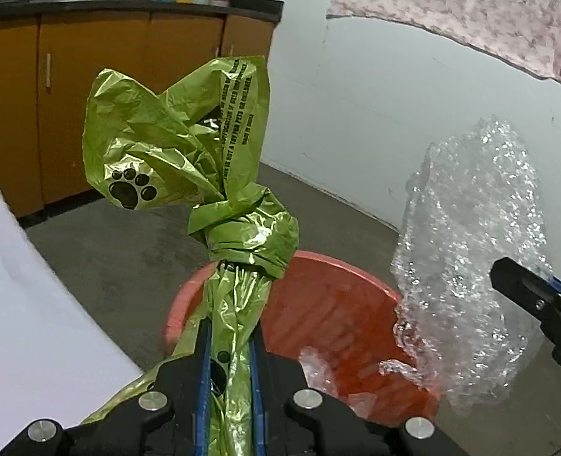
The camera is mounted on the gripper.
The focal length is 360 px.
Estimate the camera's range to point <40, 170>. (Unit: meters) Seen from the camera, point <40, 170> lies at a depth of 0.999 m.
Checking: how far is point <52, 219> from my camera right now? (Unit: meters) Measured from the camera, point <52, 219> is 1.136 m away.
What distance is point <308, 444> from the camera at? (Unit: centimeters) Measured from the camera, point <308, 444> is 6.5 cm away.
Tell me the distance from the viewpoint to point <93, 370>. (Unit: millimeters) The z-distance from the camera to point <93, 370> is 227 mm.
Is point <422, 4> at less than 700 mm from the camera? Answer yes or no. no
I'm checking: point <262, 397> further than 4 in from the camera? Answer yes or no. no
